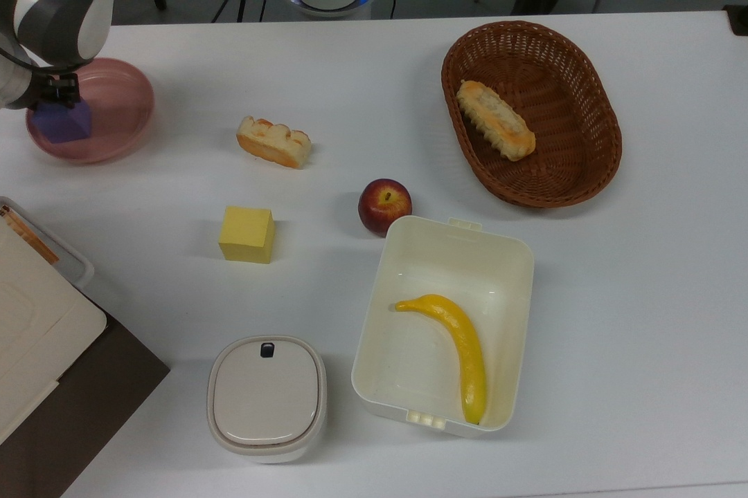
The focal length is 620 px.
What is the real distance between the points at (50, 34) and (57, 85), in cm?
23.0
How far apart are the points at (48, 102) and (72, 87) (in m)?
0.050
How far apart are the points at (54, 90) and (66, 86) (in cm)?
1.6
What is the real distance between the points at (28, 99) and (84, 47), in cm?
19.2
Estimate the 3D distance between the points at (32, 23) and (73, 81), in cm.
22.6
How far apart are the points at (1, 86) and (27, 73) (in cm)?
4.7
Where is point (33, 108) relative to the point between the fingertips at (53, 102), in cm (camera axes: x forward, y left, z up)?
-1.9, 2.0, -1.3
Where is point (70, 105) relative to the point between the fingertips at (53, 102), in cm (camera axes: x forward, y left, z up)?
-1.1, -3.2, -0.7
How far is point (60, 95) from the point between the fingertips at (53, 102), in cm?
5.4
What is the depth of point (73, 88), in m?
0.843
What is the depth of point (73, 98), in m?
0.878
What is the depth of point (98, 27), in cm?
66.1
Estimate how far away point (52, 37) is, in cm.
63.3
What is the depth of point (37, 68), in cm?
79.4
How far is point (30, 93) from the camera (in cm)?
78.6
